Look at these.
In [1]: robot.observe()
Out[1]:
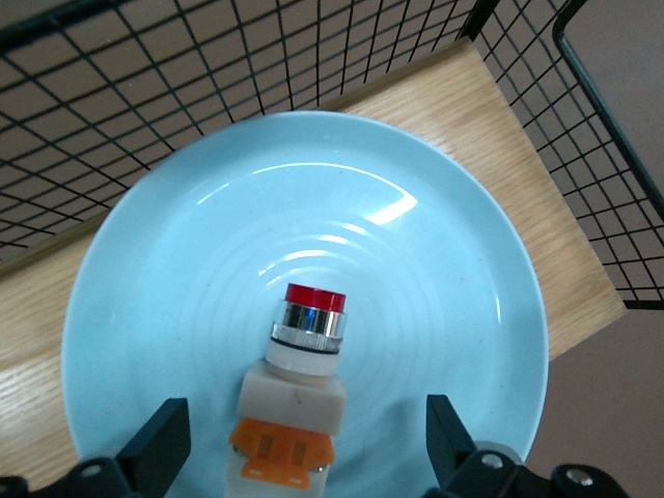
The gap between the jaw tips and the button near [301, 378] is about 12 millimeters.
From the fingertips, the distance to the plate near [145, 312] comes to 81 millimeters.
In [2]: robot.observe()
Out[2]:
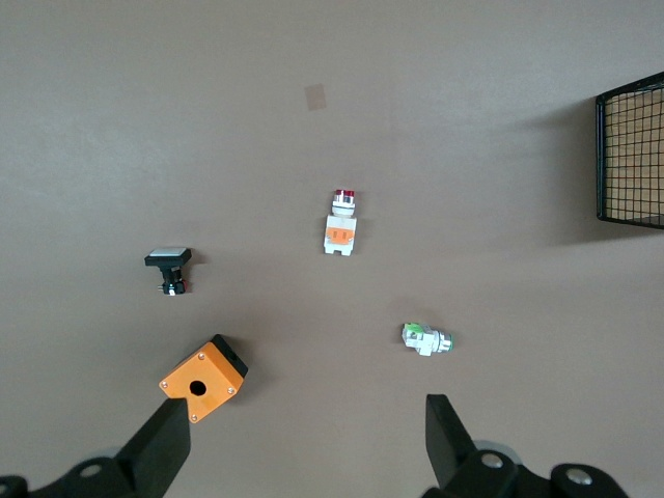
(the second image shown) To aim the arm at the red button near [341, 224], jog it 18 millimeters to the right and 70 millimeters up.
